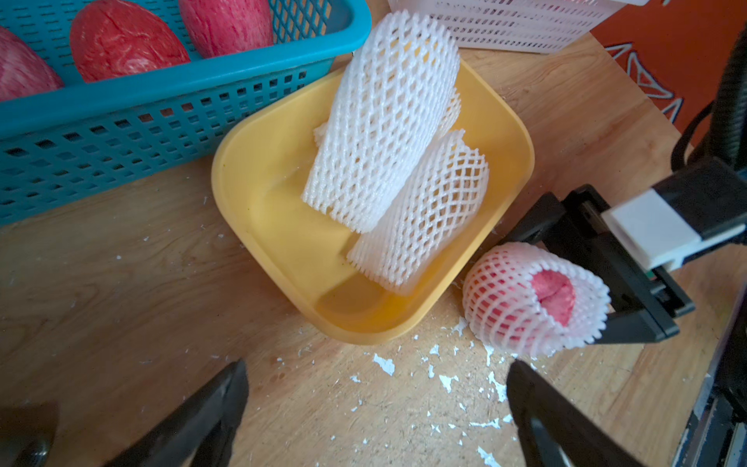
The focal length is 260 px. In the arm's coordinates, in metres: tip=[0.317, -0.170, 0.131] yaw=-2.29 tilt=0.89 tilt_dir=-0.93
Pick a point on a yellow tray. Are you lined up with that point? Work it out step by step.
Yellow tray: pixel (297, 242)
Spot straight below the gripper: (339, 358)
Gap right in the image: about -0.041 m
Gap up in the image: about 0.081 m
Image right, in the arm's axes = (cos(yaw), sin(yaw)) = (cos(-2.29), sin(-2.29)) = (-0.659, -0.752)
Image up, in the arm's axes = (-sin(yaw), cos(yaw)) = (0.752, -0.659)
Move = gap right * image right + gap up * image up = -0.041 * (-0.659, -0.752) + 0.081 * (0.752, -0.659) = (0.088, -0.023) m
Target = tip + move = (0.317, -0.170) + (0.088, -0.023) = (0.405, -0.193) m
Distance to move = sqrt(0.088^2 + (-0.023)^2) = 0.091 m
Lined up (within 0.02 m)? 0.091 >= 0.02, so no
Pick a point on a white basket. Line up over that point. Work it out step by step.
White basket: pixel (507, 25)
Spot straight below the gripper: (339, 358)
Gap right in the image: about 0.182 m
Gap up in the image: about 0.352 m
Image right, in the arm's axes = (cos(yaw), sin(yaw)) = (cos(-2.29), sin(-2.29)) = (-0.659, -0.752)
Image up, in the arm's axes = (-sin(yaw), cos(yaw)) = (0.752, -0.659)
Move = gap right * image right + gap up * image up = 0.182 * (-0.659, -0.752) + 0.352 * (0.752, -0.659) = (0.145, -0.369) m
Target = tip + move = (0.317, -0.170) + (0.145, -0.369) = (0.462, -0.539) m
Distance to move = sqrt(0.145^2 + (-0.369)^2) = 0.396 m
Lined up already (within 0.02 m)? 0.396 >= 0.02, so no
